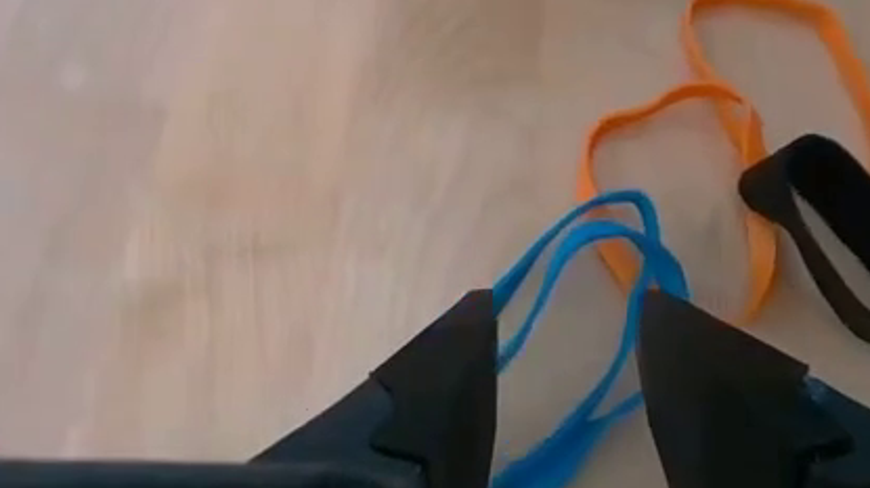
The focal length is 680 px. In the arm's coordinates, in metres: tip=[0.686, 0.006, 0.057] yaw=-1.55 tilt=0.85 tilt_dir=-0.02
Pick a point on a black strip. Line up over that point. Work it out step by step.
Black strip: pixel (814, 170)
Spot straight below the gripper: (552, 393)
Gap right in the picture ~ 0.060 m
Gap up in the picture ~ 0.047 m
Picture right, in the arm's axes = (cos(yaw), sin(yaw)) = (cos(-1.55), sin(-1.55)) = (0.021, -1.000)
Picture up, in the arm's axes = (-sin(yaw), cos(yaw)) = (1.000, 0.021)
Move = gap right * picture right + gap up * picture up = 0.060 * (0.021, -1.000) + 0.047 * (1.000, 0.021) = (0.048, -0.059) m
Target = tip + move = (0.686, 0.006) + (0.048, -0.059) = (0.734, -0.053) m
Distance to move = sqrt(0.048**2 + (-0.059)**2) = 0.076 m
Already lined up (within 0.02 m)? 0.076 >= 0.02, so no
